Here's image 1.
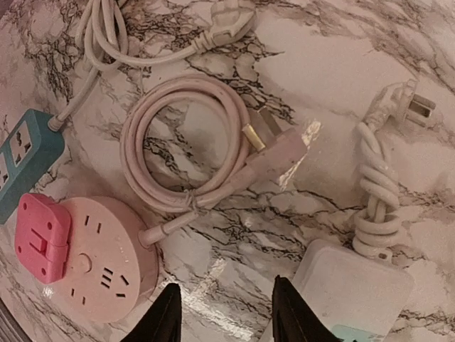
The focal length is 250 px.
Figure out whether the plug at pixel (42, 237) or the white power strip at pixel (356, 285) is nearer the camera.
The white power strip
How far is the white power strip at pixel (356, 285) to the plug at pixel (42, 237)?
Around 218 mm
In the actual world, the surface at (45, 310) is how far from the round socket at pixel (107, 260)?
Around 155 mm
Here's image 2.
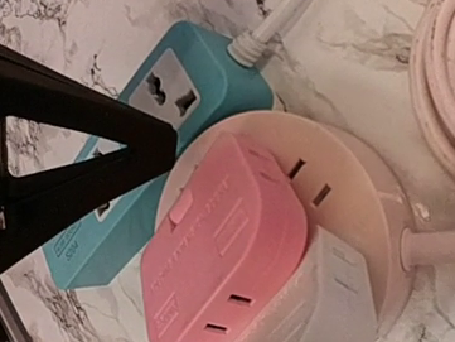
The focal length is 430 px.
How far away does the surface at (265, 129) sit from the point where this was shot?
Around 148 mm
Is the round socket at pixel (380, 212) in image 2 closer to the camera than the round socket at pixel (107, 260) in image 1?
Yes
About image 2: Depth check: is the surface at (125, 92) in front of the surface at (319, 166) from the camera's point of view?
No
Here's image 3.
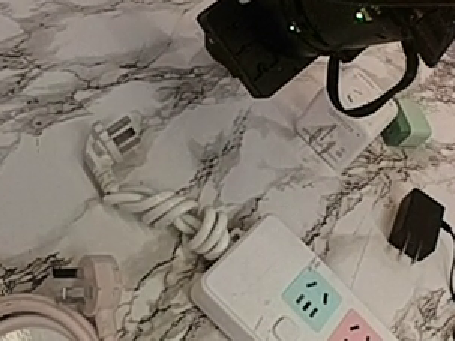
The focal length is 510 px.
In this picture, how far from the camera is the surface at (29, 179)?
Around 329 mm
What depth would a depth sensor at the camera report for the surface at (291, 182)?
Around 403 mm
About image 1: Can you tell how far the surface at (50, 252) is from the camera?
Around 144 mm
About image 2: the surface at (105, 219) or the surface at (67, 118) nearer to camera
The surface at (67, 118)
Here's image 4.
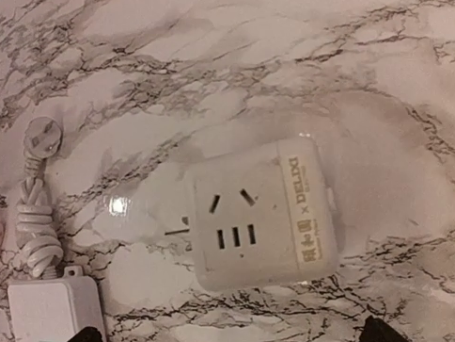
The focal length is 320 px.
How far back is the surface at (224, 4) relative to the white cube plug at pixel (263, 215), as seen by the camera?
Around 97 mm
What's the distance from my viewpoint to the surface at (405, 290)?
Around 146 mm
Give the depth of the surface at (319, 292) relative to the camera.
Around 161 mm
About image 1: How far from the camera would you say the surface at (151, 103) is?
Around 176 mm
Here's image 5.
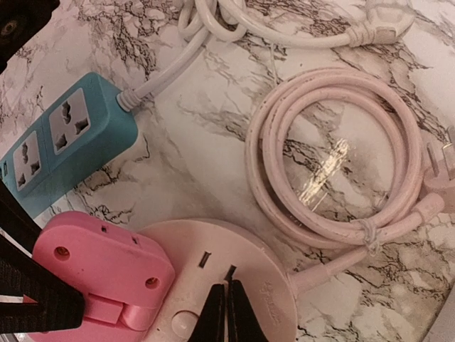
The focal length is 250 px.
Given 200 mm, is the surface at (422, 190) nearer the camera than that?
Yes
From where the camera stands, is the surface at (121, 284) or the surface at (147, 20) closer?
The surface at (121, 284)
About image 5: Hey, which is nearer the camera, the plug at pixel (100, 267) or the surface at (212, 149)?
The plug at pixel (100, 267)
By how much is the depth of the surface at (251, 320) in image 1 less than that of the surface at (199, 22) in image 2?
56 mm
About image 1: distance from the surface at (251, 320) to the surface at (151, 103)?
Around 179 mm
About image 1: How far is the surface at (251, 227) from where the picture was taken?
Around 165 mm
